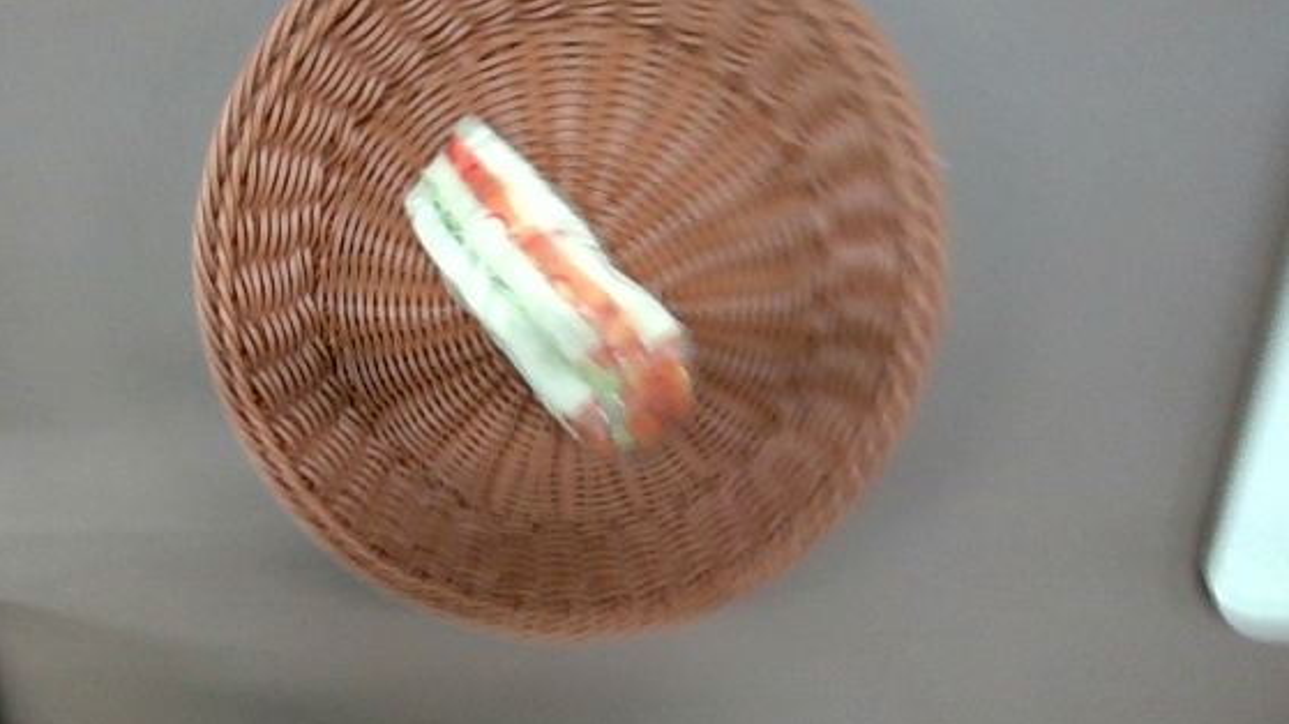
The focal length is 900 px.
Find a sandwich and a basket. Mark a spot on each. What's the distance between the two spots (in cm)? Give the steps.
Sandwich: pixel (545, 287), depth ≈ 29.9 cm
Basket: pixel (785, 501), depth ≈ 38.8 cm
Difference in the image plane ≈ 12.6 cm
Depth difference = 38.8 - 29.9 = 8.9 cm
Straight-line distance = √(difference in the image plane² + depth difference²) = √(12.6² + 8.9²) = 15.4 cm
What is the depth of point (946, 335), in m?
0.40
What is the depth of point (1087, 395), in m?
0.41
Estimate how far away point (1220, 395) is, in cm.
40.8
